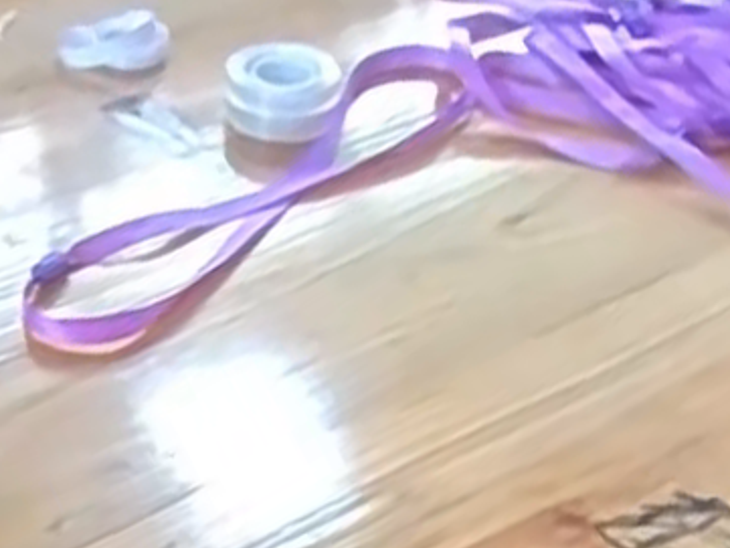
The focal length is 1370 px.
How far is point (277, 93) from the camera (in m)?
0.57
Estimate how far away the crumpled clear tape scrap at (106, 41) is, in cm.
62.8
